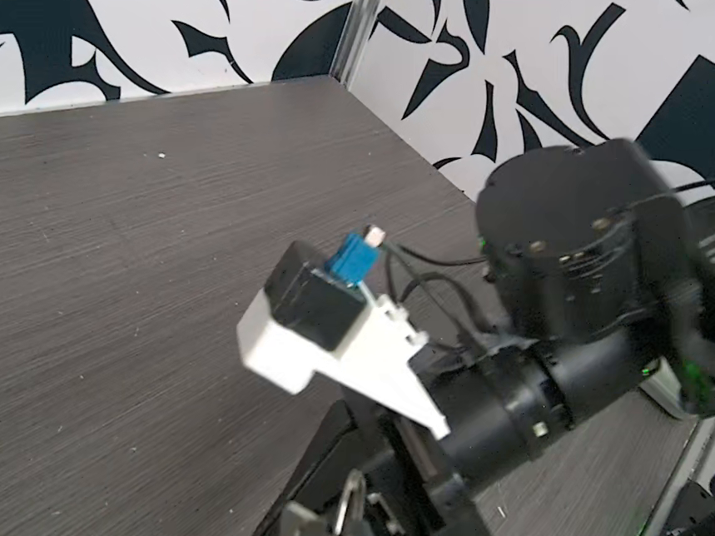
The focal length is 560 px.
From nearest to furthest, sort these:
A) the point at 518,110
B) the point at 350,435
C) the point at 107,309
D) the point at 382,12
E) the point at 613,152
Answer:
the point at 613,152 → the point at 350,435 → the point at 107,309 → the point at 518,110 → the point at 382,12

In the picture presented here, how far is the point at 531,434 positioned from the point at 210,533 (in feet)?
0.837

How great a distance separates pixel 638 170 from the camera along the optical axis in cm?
19.5

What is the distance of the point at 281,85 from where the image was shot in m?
0.888

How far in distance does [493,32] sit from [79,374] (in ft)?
2.286

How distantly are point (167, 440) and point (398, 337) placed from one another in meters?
0.268

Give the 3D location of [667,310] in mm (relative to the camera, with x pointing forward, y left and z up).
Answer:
(225, -120, -15)

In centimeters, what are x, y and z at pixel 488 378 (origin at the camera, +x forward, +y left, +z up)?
(24.7, -5.6, -4.4)

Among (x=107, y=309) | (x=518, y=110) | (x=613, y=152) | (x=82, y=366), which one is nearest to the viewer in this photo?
(x=613, y=152)

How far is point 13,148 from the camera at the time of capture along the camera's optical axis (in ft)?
1.874

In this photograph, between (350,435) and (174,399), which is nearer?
(350,435)

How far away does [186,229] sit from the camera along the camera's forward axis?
58.2cm

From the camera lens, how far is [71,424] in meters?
0.406

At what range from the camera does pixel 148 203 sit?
1.937 feet

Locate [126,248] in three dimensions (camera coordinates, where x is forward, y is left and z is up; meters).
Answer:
(0.536, 0.227, 0.019)

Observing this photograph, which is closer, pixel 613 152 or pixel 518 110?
pixel 613 152

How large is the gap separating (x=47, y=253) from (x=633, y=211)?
1.594 ft

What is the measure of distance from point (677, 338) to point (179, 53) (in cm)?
70.6

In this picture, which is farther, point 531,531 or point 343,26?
point 343,26

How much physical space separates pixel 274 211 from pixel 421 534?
0.455m

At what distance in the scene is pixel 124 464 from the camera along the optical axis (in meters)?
0.401

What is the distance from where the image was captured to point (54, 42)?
0.616 m

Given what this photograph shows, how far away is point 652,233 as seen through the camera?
19.9cm
